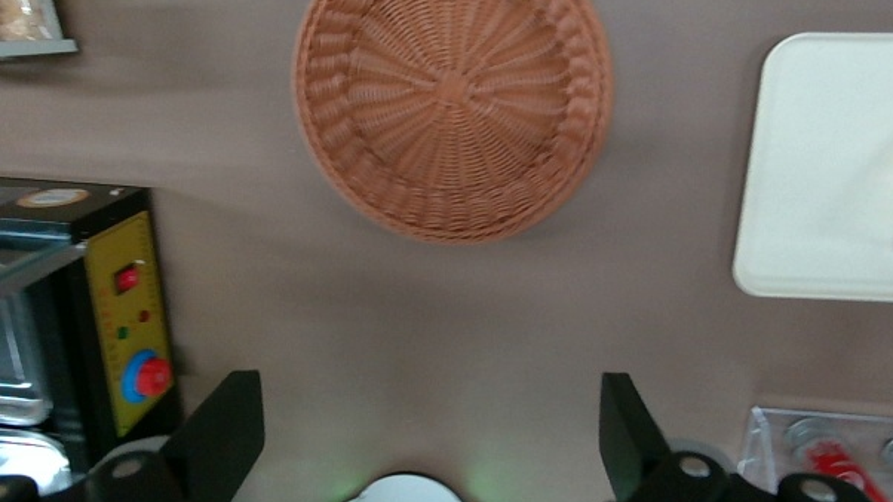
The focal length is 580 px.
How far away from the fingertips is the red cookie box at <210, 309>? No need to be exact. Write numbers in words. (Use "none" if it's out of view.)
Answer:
none
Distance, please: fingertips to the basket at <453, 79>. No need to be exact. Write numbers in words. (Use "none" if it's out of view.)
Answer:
four hundred thirty-one millimetres
